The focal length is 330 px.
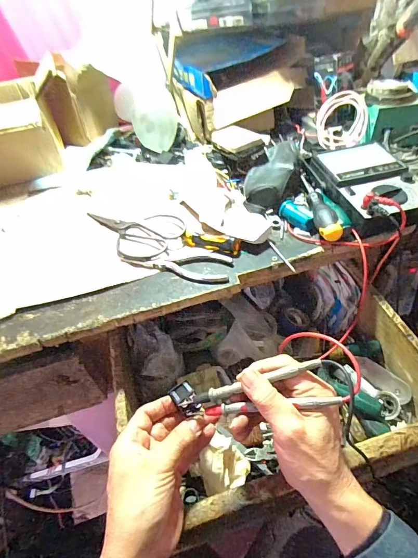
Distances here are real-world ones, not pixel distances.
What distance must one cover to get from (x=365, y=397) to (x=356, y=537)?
0.656 ft

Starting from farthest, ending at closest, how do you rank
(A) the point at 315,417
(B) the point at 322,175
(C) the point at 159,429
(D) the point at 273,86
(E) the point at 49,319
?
(D) the point at 273,86 → (B) the point at 322,175 → (E) the point at 49,319 → (C) the point at 159,429 → (A) the point at 315,417

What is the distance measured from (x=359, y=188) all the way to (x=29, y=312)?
46.9 cm

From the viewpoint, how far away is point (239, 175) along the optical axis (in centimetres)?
57.3

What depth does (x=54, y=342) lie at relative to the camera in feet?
1.274

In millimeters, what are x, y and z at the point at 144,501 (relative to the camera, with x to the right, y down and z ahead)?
(-54, 185, 275)

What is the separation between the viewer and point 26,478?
804 millimetres

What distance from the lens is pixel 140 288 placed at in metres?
0.424

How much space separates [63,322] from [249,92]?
0.534 meters

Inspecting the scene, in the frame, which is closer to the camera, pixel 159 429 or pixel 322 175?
pixel 159 429

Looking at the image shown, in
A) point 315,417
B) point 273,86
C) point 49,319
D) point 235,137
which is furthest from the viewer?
point 273,86

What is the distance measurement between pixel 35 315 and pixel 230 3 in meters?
0.577

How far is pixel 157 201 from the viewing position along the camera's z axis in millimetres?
566

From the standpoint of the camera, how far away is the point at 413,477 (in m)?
0.710

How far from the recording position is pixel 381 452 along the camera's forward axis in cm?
33.8

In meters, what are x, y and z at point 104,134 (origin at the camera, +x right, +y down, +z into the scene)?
(-0.227, -0.314, 0.714)

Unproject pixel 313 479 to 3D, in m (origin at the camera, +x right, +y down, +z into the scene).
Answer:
(0.087, 0.167, 0.275)

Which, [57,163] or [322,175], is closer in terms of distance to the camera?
[322,175]

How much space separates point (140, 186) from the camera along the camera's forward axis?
23.99 inches

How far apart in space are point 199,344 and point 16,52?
0.736 meters

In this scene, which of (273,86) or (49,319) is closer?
(49,319)

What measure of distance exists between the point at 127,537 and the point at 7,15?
895mm

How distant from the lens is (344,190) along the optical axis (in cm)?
45.9
